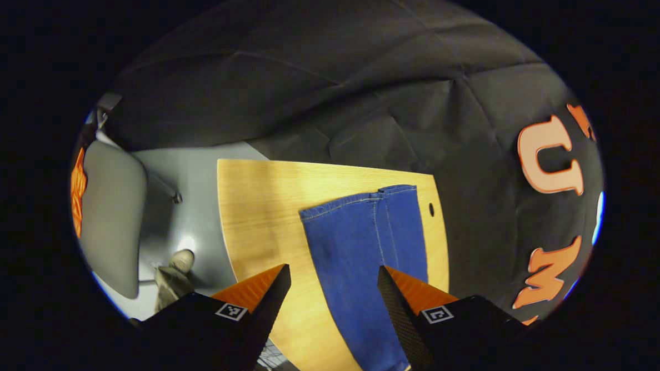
nearer to lens (the point at [409, 247] / the point at [366, 197])	the point at [366, 197]
the point at [294, 278]/the point at [196, 275] farther from lens	the point at [196, 275]
distance from camera to the point at [364, 325]	240 millimetres
depth reading for the point at [441, 136]	670 millimetres
the point at [405, 114] camera distance	671 millimetres
line length the point at [441, 136] to the point at [409, 247]	584 millimetres
